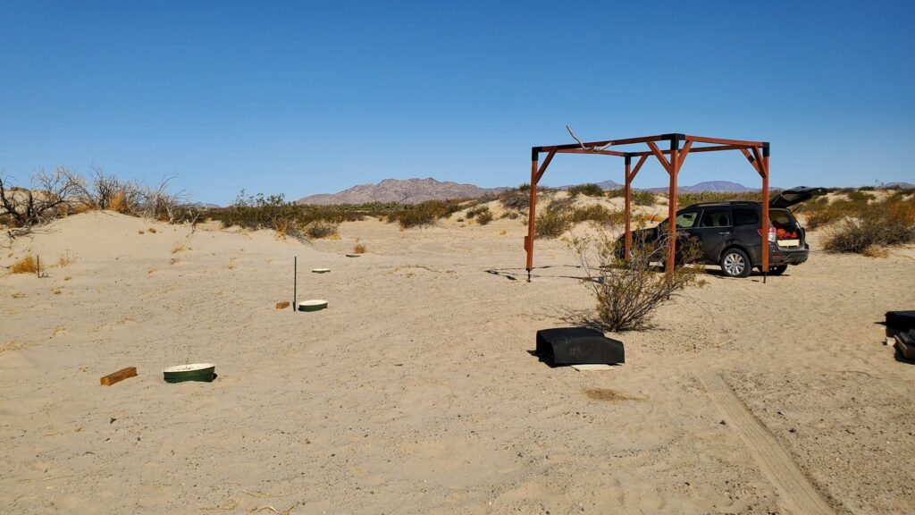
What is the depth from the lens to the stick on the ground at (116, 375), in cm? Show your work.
Edges: (99, 383), (137, 369)
Actual size across the view ≈ 41.3 cm
Size in the image = √((137 − 99)² + (383 − 369)²) = 40 px
Focal length ≈ 570 px
Distance = focal length × actual size ÷ size in the image = 570 × 41.3 ÷ 40 = 588.5 cm
